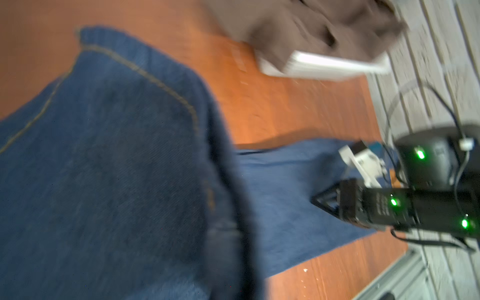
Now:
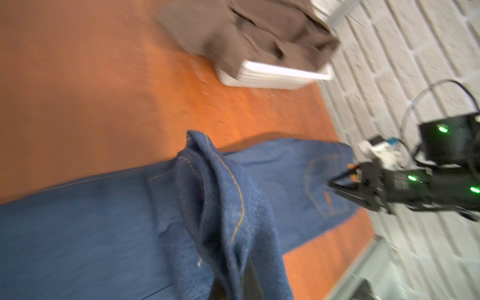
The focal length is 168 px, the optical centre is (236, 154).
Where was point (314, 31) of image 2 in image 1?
[375, 12]
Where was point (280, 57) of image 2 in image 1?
[331, 44]
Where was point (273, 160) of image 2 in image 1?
[307, 160]
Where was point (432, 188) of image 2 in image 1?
moved
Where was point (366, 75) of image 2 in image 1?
[431, 67]
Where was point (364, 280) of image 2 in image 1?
[388, 293]
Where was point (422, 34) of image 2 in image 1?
out of view
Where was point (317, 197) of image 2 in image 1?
hidden
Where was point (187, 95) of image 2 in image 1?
[225, 84]
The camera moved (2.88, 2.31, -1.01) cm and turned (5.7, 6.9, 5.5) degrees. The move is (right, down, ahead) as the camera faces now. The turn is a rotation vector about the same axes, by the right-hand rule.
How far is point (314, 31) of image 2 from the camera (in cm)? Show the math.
Match in image 1: (375, 12)
Lens distortion: small, but non-square pixels can throw off triangulation
Depth ≈ 48.3 cm
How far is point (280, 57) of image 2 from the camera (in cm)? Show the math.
Match in image 1: (331, 44)
Lens distortion: small, but non-square pixels can throw off triangulation
Depth ≈ 39.7 cm
